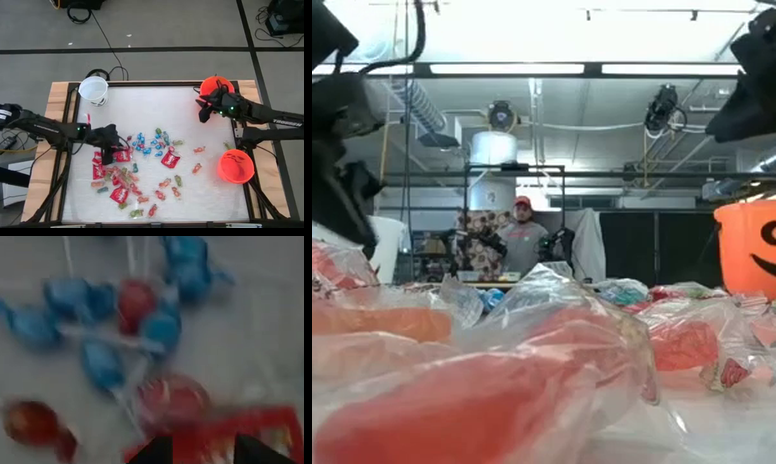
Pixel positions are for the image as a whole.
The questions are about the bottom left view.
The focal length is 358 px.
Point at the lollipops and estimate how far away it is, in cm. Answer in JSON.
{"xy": [135, 298], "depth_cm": 18.2}
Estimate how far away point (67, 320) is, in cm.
18.0
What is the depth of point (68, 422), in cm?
17.0
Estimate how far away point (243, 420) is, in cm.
15.9
